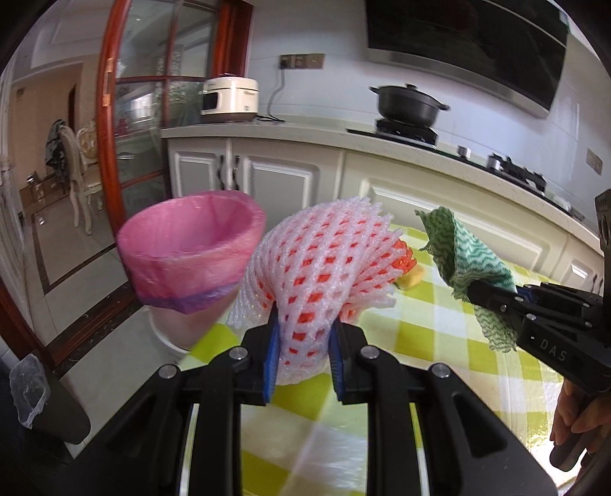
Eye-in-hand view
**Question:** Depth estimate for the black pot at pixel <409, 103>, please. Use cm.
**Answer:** I'd estimate 58.7 centimetres.

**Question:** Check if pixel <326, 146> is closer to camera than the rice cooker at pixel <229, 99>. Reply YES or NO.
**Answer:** YES.

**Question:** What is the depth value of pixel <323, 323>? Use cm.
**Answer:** It's roughly 9.3 centimetres from the lens.

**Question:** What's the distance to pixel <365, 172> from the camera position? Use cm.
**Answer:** Approximately 57.7 centimetres.

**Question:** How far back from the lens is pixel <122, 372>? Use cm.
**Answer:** 64.6 centimetres, roughly.

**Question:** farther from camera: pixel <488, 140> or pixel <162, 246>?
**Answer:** Farther: pixel <488, 140>

